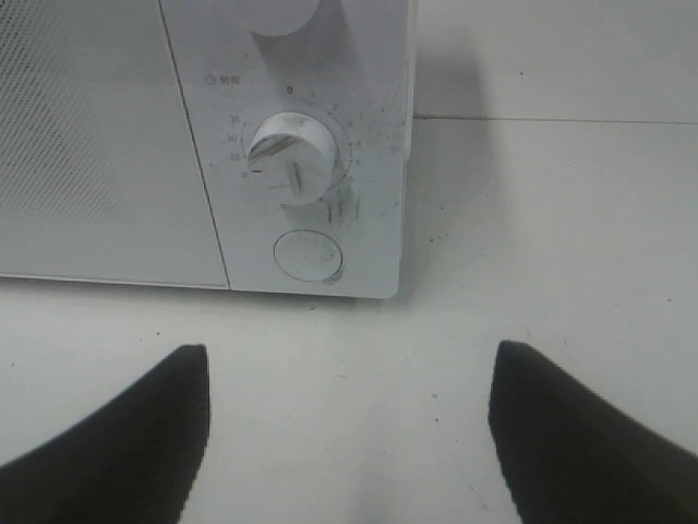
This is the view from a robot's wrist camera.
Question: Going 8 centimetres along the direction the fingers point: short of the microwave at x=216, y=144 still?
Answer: Yes.

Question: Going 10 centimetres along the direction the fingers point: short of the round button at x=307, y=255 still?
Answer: Yes.

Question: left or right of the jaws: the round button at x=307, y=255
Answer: Left.

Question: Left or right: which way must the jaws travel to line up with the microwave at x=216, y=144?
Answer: Left.

